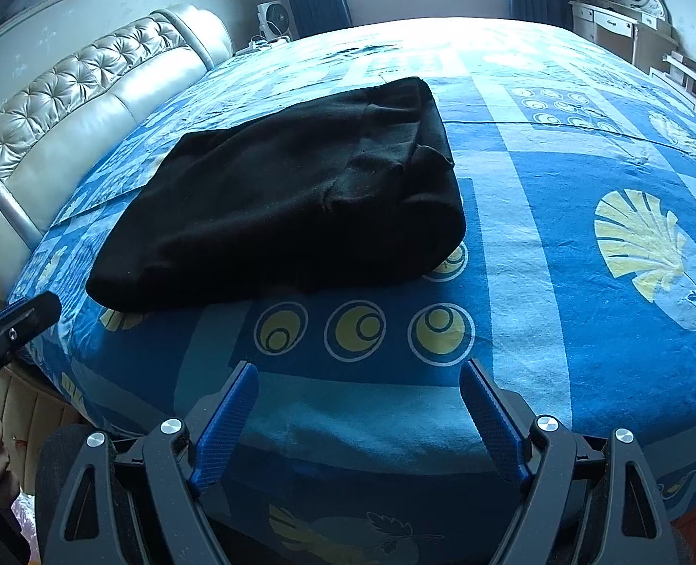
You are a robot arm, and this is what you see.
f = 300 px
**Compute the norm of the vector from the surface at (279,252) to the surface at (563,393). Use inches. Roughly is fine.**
6 inches

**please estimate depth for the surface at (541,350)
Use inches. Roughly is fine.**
5 inches

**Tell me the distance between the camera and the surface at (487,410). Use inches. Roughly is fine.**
3 inches

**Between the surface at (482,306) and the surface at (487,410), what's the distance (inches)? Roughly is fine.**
3 inches

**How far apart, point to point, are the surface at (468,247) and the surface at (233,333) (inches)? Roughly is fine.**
6 inches

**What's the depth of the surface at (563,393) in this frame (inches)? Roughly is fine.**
4 inches

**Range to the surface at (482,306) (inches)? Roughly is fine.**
6 inches

